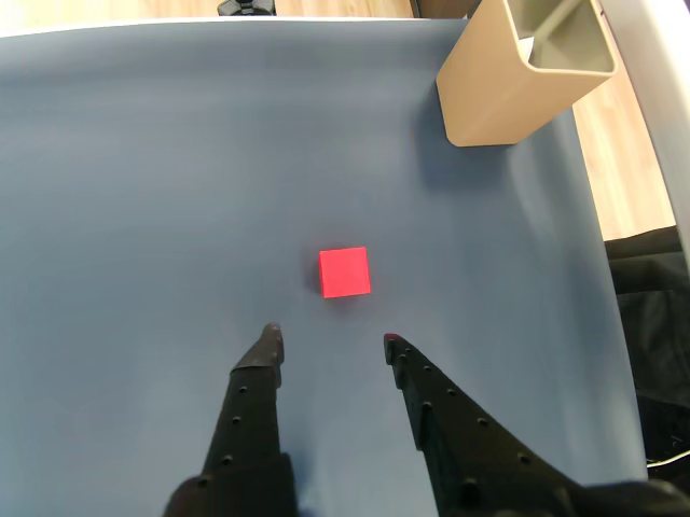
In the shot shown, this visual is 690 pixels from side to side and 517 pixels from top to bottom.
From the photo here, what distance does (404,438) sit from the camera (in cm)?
27.5

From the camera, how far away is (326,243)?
11.41 inches
